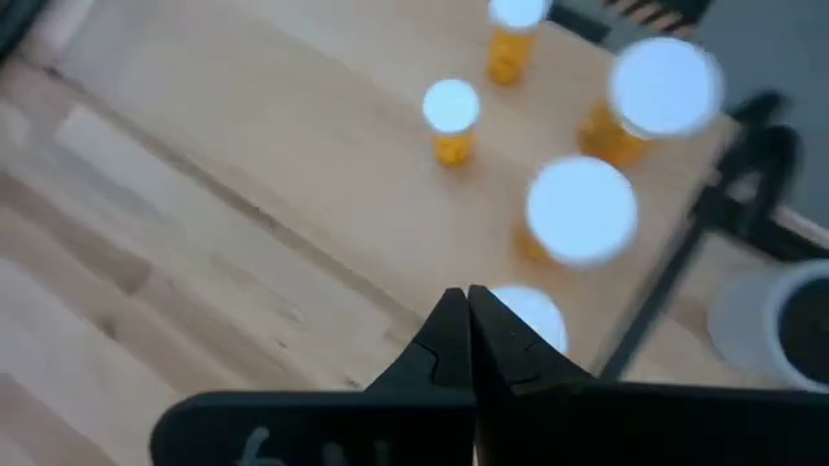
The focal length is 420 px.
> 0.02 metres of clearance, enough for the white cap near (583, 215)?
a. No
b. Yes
a
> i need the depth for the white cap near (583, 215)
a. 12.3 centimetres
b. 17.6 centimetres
b
